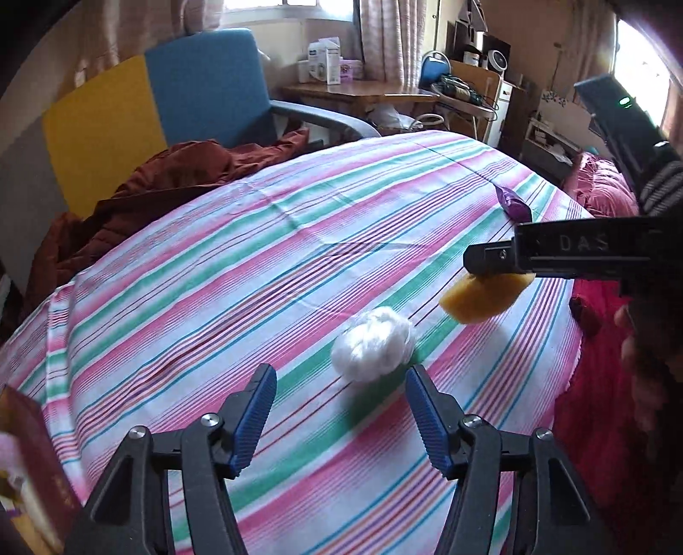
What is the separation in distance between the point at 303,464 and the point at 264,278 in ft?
0.52

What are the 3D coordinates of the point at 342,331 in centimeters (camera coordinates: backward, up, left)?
(-19.9, -2.4, -0.2)

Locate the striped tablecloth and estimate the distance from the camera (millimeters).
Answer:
(256, 265), 240 millimeters

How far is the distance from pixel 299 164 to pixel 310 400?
345 mm

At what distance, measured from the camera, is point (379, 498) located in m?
0.12

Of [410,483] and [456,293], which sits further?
[456,293]

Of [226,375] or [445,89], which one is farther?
[445,89]

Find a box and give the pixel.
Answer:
[39, 461]

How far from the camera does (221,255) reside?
24.7 cm

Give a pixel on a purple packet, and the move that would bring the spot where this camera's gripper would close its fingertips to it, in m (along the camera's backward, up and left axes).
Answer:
[512,204], offset (-0.152, 0.162, -0.234)

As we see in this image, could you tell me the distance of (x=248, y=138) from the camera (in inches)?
28.85

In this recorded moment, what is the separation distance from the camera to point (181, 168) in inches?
14.15

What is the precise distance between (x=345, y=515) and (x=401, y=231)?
262mm

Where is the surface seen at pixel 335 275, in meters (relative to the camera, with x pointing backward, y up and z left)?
(-0.233, 0.021, 0.004)

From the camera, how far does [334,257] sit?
247 mm

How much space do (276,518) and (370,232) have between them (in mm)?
266

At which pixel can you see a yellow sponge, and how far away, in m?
(485, 299), 0.149 m

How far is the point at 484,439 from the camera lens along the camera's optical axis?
0.212 ft

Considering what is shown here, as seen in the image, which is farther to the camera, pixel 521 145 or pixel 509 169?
pixel 521 145

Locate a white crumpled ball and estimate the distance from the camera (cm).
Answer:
(372, 344), 14.8 cm

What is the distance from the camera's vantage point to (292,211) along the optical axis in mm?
290

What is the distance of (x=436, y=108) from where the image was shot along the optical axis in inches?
50.04
